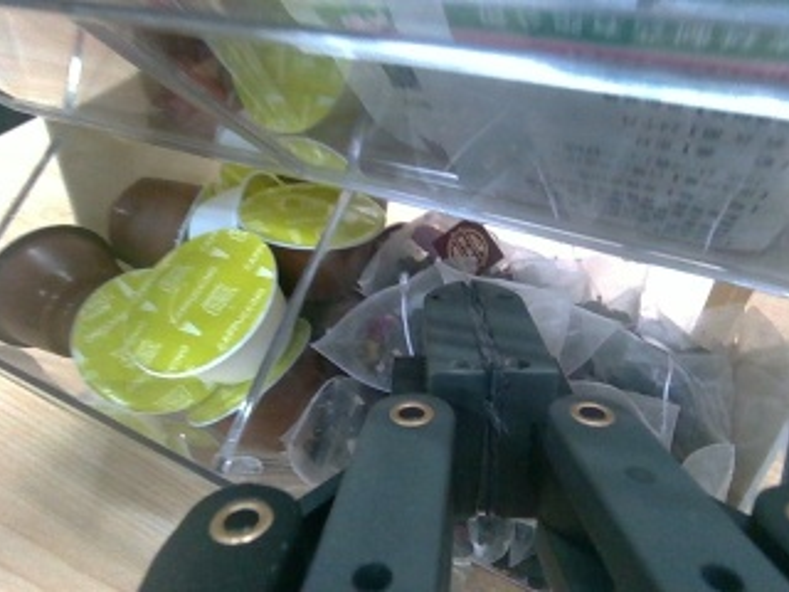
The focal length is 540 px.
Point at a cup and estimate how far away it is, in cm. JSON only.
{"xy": [40, 277], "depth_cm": 19.3}
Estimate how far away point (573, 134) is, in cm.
9.5
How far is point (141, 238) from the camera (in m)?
0.214
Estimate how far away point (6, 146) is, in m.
0.453
